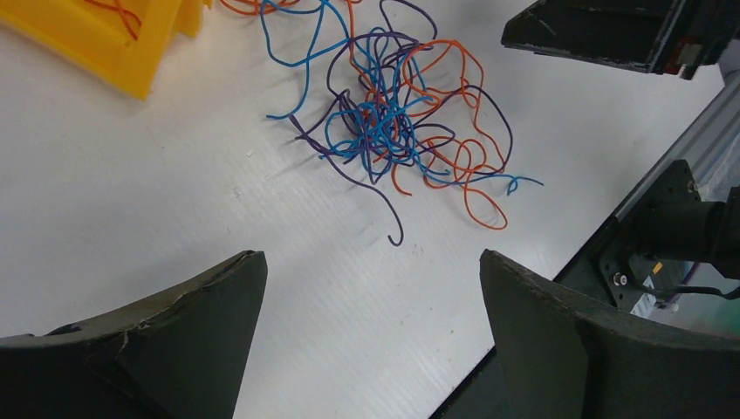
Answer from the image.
The yellow rectangular bin at (91, 30) lies roughly 163mm from the fingertips.
